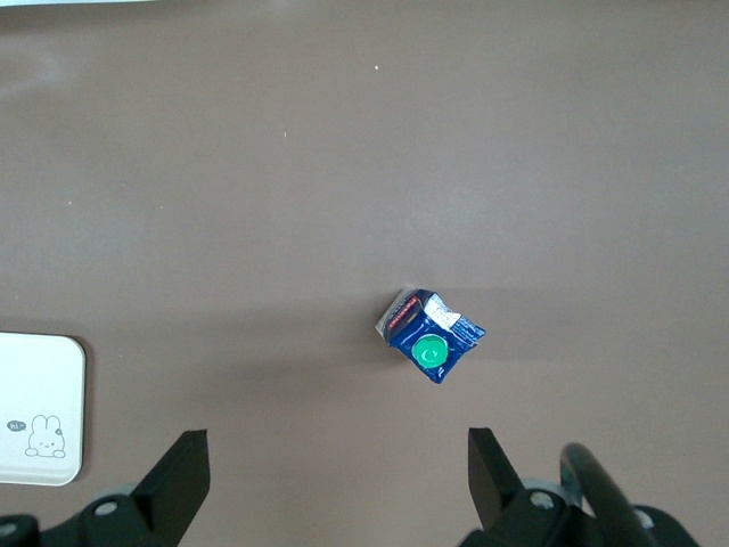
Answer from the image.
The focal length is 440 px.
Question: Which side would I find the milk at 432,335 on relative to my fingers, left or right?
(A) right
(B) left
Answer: A

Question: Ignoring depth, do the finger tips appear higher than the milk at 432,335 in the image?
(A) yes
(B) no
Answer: B

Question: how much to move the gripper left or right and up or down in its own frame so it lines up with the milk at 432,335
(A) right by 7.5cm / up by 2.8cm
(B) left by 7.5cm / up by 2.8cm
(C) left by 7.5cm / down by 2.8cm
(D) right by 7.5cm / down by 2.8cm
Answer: D

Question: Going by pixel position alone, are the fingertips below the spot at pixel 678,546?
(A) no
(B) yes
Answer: A

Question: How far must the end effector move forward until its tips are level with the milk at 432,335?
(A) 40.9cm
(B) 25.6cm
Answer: B

